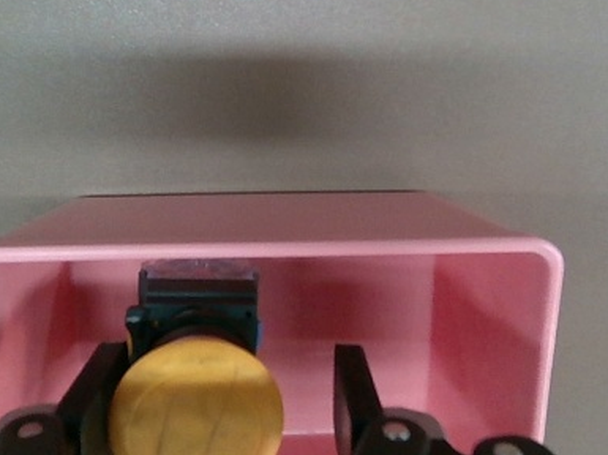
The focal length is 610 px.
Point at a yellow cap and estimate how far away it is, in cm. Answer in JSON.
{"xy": [196, 409], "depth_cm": 13.2}
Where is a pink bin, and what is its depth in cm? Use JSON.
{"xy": [446, 294], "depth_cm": 20.5}
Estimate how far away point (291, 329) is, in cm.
21.7
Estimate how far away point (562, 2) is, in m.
0.201
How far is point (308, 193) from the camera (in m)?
0.210
